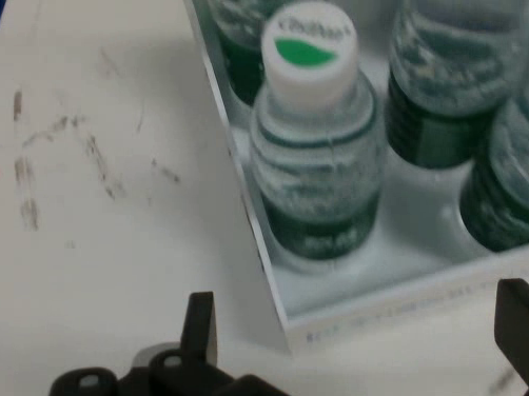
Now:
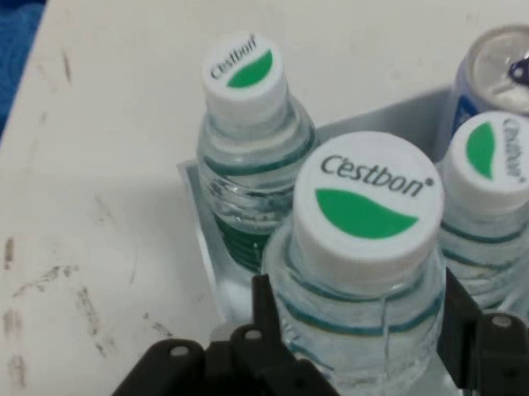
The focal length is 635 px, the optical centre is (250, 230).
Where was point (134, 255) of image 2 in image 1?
[140, 106]
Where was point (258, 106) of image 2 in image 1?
out of view
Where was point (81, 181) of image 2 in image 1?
[86, 37]
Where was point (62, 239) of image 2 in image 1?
[69, 92]
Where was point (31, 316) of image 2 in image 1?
[41, 164]
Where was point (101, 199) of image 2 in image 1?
[106, 54]
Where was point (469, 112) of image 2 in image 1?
out of view
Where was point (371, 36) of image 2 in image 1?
out of view
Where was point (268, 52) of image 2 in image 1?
out of view
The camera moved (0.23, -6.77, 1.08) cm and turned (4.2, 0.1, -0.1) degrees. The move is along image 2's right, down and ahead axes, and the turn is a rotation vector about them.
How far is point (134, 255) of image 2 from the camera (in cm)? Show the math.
Match in image 1: (140, 106)
Lens distortion: small
With the camera's turn undone = (140, 106) rotated by (-4.2, -0.1, 0.1) degrees = (140, 154)
Parallax in y = 154 - 255 = -101 px
Pixels from centre = 154 - 230 = -76 px
Depth = (focal length * move down - pixels from centre * move ahead) / parallax = (635 * (-6.77) - (-76) * 1.08) / (-101) = (-4298.95 - (-82.08)) / (-101) = -4216.87 / (-101) = 41.8 cm
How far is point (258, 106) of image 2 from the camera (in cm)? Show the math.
Match in image 1: out of view, so can't triangulate
Estimated depth ~ 23.8 cm
